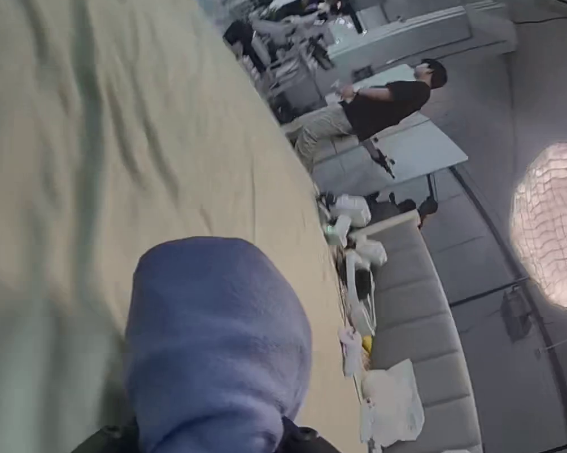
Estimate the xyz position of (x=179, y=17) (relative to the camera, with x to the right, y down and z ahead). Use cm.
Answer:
(-17.9, -43.3, 54.5)

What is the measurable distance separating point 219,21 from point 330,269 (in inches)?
164.34

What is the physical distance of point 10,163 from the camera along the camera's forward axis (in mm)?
131

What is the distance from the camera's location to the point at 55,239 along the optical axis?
0.481ft

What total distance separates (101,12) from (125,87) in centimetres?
12.1

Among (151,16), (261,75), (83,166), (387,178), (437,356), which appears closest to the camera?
(83,166)

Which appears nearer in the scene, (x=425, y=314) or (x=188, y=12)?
(x=188, y=12)

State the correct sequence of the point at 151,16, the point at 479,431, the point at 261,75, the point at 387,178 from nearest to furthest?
the point at 151,16, the point at 479,431, the point at 387,178, the point at 261,75

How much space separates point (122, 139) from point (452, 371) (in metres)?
1.135

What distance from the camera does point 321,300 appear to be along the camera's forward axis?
0.715 metres

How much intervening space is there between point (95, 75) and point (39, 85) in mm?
71

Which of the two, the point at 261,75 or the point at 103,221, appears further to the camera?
the point at 261,75

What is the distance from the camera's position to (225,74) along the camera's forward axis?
26.33 inches

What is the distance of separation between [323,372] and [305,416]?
153mm

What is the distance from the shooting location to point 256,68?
11.439 feet

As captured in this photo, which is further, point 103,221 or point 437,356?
point 437,356

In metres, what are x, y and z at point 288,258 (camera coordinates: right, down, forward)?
(0.009, 0.055, 0.569)

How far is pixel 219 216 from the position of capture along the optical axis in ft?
1.189

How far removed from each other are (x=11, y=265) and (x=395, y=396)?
1.022 metres

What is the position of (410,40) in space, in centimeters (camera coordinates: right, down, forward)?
(246.4, -346.5, 515.9)

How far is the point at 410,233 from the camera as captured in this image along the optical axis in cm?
137.2

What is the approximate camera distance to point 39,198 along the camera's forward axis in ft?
0.473

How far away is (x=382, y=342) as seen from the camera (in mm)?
1102
